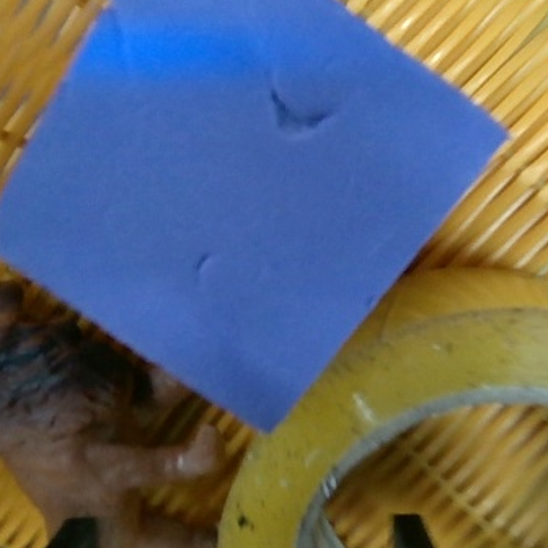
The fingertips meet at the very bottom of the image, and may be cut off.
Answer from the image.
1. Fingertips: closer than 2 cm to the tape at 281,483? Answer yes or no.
no
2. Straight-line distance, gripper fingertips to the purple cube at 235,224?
about 10.3 cm
